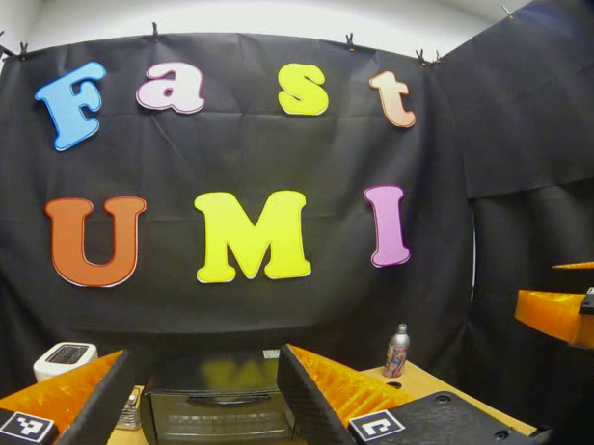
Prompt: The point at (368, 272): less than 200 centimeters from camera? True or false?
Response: true

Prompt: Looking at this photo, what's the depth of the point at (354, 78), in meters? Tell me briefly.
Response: From where the picture was taken, the point at (354, 78) is about 1.180 meters away.

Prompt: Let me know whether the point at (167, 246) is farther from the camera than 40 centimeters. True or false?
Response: true

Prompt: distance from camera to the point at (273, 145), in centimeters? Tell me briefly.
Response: From the lens, the point at (273, 145) is about 102.9 centimeters away.

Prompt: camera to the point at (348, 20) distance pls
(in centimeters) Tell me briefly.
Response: The z-distance from the camera to the point at (348, 20) is 127.1 centimeters.

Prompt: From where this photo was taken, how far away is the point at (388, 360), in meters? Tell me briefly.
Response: Relative to the camera, the point at (388, 360) sits at a depth of 0.843 meters.

